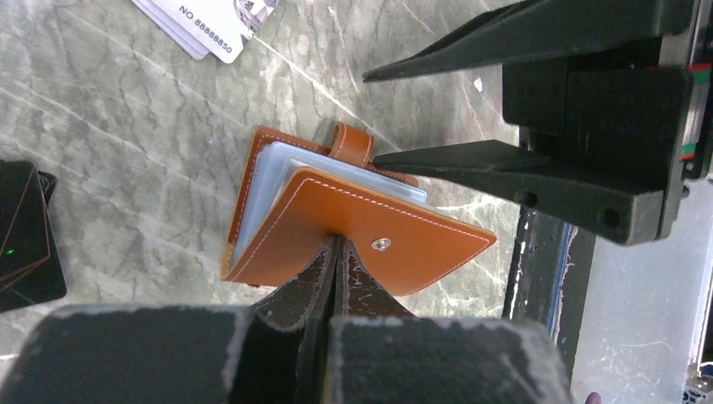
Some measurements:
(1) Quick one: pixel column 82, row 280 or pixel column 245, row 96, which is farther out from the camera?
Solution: Pixel column 245, row 96.
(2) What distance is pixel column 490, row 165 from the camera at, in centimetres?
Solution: Around 16.8 cm.
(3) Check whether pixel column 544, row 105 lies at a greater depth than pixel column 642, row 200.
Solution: Yes.
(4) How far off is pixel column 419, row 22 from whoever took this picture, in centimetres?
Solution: Around 22.2 cm.
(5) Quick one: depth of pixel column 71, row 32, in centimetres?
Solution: Around 13.6 cm.
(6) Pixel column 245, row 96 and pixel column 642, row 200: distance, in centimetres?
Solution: Around 16.7 cm.
